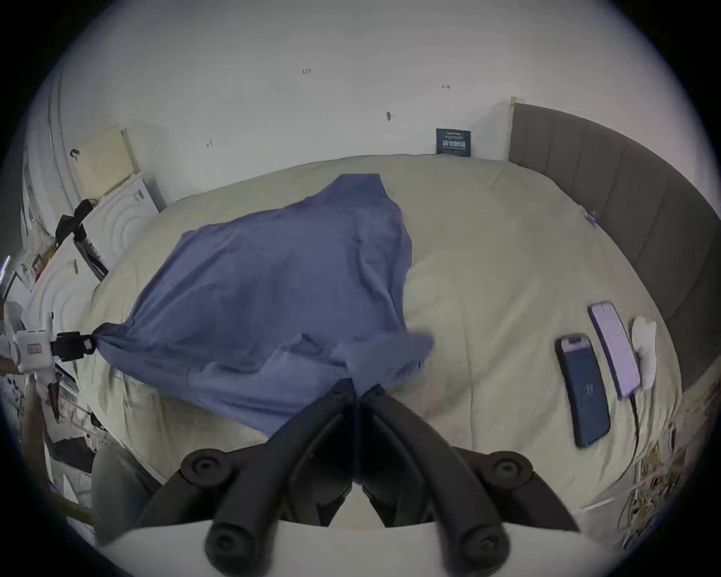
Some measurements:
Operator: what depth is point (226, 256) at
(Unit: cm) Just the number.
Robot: 37.3
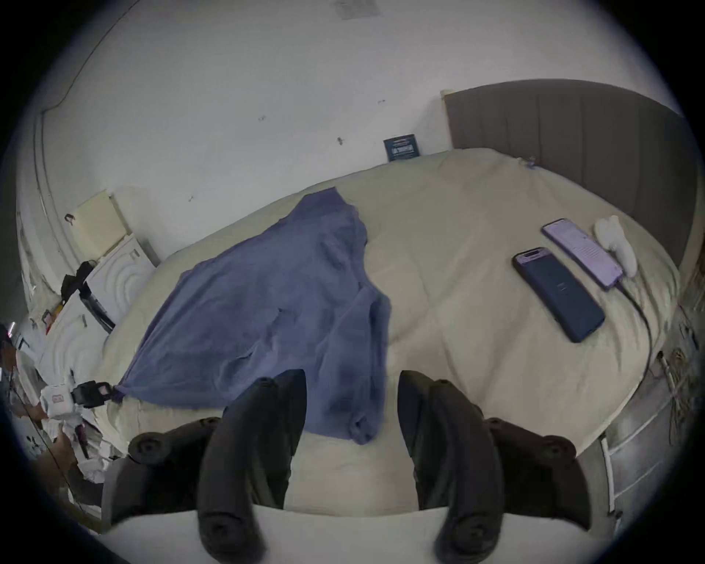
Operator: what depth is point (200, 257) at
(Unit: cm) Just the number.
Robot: 71.3
